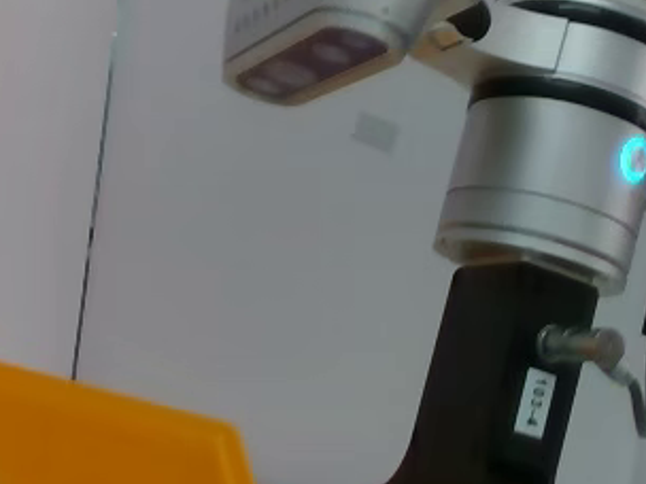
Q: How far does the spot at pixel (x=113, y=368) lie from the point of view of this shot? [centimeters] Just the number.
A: 91.6
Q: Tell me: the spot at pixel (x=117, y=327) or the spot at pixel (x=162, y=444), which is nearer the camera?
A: spot at pixel (x=162, y=444)
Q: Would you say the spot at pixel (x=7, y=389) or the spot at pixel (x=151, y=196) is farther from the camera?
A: spot at pixel (x=151, y=196)
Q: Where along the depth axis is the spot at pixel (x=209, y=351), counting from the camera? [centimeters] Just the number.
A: 89.5
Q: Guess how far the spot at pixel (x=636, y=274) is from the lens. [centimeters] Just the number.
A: 82.6
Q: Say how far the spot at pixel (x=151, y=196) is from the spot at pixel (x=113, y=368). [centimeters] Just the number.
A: 12.5
